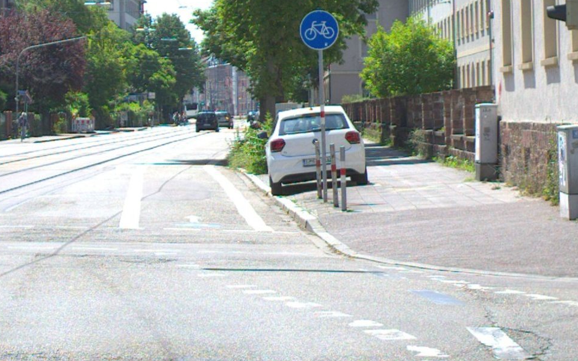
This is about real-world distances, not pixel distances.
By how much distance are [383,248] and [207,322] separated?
8.76m

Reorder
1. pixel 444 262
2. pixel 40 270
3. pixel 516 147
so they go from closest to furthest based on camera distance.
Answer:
pixel 40 270 < pixel 444 262 < pixel 516 147

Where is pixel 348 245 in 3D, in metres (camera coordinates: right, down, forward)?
(0.69, 0.75, 24.08)

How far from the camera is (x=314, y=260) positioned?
70.6ft

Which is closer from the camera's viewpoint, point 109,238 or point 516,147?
point 109,238

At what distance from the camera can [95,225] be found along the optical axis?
26.6 m

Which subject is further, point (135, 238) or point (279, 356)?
point (135, 238)

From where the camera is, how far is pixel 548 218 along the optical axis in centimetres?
2490

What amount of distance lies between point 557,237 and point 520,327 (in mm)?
8337

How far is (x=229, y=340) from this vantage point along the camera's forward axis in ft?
44.6

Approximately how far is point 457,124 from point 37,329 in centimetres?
3588

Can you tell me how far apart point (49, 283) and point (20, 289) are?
2.18 ft

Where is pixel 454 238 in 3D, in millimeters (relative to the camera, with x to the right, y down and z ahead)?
(1878, 654, 23518)

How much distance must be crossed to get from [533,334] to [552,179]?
50.8ft

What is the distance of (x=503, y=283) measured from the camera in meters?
18.6

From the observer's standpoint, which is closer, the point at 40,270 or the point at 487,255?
the point at 40,270

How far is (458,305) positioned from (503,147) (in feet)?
62.7

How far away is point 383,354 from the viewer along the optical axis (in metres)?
12.8

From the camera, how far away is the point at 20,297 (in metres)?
16.7

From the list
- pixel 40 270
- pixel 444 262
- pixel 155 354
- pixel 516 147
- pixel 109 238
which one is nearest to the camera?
pixel 155 354

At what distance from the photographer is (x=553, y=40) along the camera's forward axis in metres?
29.7

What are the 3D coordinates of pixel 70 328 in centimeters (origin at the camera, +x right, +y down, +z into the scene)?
(-151, 101, 1420)

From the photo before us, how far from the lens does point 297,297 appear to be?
16420mm
